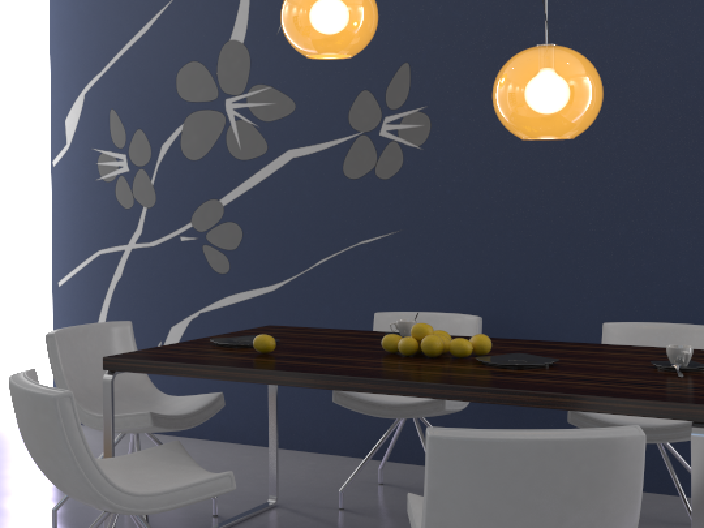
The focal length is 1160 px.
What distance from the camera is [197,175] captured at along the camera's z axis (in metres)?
6.36

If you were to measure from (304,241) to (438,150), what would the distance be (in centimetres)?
89

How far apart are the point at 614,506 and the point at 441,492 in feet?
1.31

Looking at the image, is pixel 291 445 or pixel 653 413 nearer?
pixel 653 413

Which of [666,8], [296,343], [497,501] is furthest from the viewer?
[666,8]

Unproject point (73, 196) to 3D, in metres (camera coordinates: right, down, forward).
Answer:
(-1.65, -0.40, 6.78)

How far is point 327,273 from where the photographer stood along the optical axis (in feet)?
19.7

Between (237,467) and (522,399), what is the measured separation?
2719 millimetres

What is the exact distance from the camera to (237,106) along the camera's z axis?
20.4 feet

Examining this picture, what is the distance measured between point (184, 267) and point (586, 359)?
9.88 ft

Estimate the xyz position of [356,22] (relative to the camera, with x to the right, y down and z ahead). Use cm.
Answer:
(2, -86, 407)

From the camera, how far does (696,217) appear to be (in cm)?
514

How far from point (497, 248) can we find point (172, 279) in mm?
1932

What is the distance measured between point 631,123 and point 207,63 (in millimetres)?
2346

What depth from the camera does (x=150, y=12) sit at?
21.2 ft

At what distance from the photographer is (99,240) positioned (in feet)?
22.0

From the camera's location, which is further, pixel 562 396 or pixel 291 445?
pixel 291 445

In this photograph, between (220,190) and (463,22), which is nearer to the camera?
(463,22)

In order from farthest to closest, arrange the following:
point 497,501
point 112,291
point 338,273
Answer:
1. point 112,291
2. point 338,273
3. point 497,501

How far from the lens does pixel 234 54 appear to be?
6204 millimetres

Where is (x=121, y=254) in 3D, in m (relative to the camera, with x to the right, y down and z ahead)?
(-1.33, -0.05, 6.63)

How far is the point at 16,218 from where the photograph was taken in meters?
7.02

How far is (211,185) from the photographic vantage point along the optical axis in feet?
20.7
